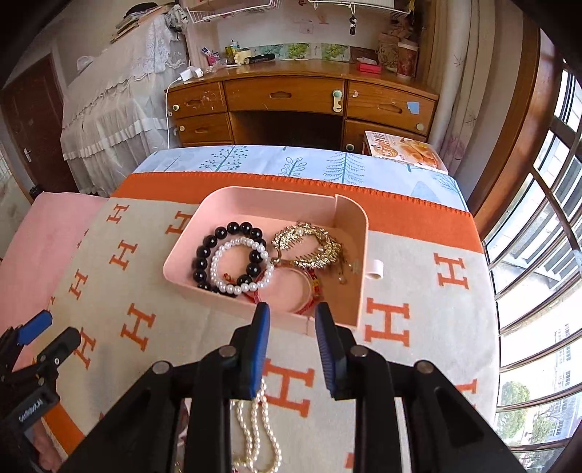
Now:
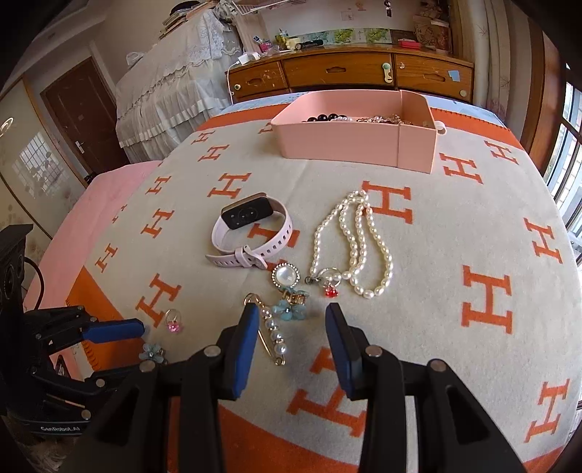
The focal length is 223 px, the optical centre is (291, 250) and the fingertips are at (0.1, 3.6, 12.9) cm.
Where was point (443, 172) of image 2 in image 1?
[362, 337]
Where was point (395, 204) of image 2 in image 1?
[294, 394]
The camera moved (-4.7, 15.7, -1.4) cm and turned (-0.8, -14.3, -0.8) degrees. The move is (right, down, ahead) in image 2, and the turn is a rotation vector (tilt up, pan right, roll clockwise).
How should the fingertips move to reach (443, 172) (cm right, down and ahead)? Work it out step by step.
In image 1: (362, 337)
Lens distortion: too large to triangulate
Estimated depth: about 17.7 cm
Right of the camera: about 15.3 cm
Down from the camera: about -7.9 cm
From the fingertips = (right, down, depth) - fingertips = (15.3, -7.9, 17.7) - (0.1, 3.6, 12.9) = (15.2, -11.5, 4.8) cm
Would closing now pinch that exact spot? no
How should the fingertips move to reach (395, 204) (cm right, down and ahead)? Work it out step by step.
In image 1: (294, 394)
Lens distortion: too large to triangulate
Estimated depth: about 16.9 cm
Right of the camera: about 8.7 cm
Down from the camera: about -3.9 cm
From the fingertips = (right, down, depth) - fingertips = (8.7, -3.9, 16.9) - (0.1, 3.6, 12.9) = (8.6, -7.5, 4.0) cm
Would closing now pinch that exact spot? no
